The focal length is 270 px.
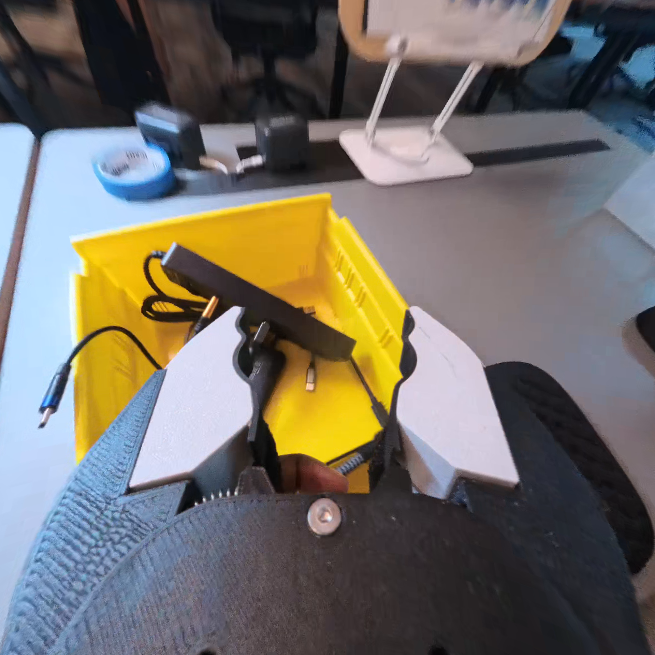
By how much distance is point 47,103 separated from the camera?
5.202ft

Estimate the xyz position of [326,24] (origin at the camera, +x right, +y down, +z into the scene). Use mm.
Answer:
(-6, -3405, 3087)

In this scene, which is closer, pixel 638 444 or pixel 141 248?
pixel 141 248

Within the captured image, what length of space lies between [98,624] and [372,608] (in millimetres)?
39

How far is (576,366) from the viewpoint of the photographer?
1.064ft

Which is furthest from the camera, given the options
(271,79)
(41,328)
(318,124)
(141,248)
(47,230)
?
(271,79)

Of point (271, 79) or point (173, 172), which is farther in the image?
point (271, 79)

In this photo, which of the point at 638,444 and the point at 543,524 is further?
the point at 638,444

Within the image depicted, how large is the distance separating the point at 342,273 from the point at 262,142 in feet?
0.931

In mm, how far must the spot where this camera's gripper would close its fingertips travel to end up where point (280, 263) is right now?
181

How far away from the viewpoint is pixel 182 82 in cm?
199.7

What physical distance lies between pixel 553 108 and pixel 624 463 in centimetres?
357.0

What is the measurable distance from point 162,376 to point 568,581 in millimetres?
103

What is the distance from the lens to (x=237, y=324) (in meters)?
0.110

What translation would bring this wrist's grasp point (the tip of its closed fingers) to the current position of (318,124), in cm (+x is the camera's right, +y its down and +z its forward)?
(-1.8, -39.1, 39.9)

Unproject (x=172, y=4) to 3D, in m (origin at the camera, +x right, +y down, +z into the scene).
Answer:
(-1.556, -3.238, 2.759)

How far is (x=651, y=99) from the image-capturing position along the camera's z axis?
2793 mm

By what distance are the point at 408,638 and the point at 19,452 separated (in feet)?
1.034

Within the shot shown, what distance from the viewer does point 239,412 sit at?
7.4cm

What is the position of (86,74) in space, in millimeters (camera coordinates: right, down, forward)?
(-1541, -1617, 1757)

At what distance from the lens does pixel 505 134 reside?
0.620m

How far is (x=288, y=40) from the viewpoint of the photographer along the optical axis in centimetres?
144.1

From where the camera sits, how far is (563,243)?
440 millimetres

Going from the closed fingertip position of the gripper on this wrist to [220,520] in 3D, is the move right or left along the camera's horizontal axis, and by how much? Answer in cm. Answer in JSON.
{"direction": "left", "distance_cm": 1.8}

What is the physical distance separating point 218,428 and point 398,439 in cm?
4.6

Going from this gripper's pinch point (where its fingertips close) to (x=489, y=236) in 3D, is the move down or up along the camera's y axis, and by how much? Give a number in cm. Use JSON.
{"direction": "up", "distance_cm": 13.3}

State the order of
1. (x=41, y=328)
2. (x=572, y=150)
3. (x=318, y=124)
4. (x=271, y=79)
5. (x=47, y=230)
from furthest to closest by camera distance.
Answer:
(x=271, y=79) > (x=572, y=150) > (x=318, y=124) > (x=47, y=230) > (x=41, y=328)
